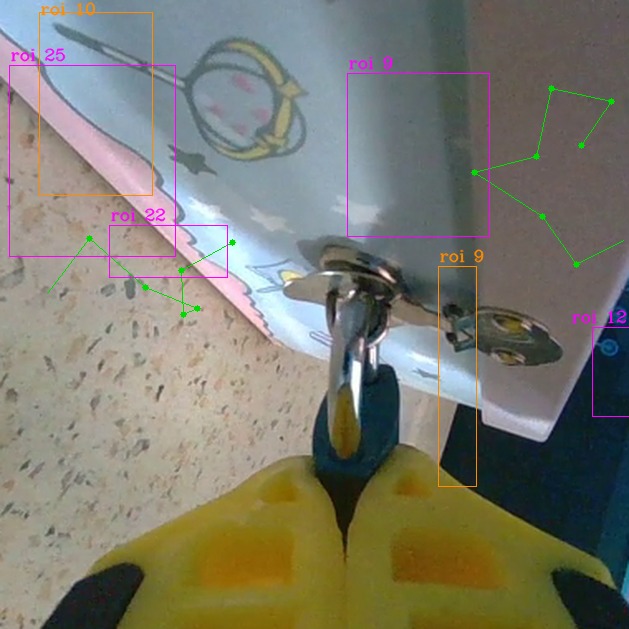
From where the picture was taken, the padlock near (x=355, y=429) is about 3 inches away.
